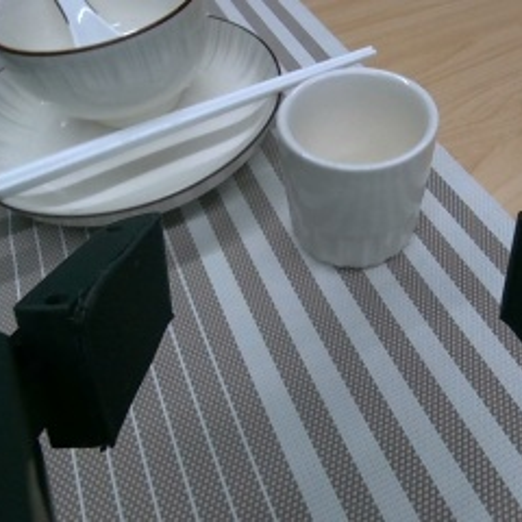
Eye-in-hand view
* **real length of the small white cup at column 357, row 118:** 0.088 meters
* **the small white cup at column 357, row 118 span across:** 0.058 meters
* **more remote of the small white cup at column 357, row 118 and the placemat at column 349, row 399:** The small white cup
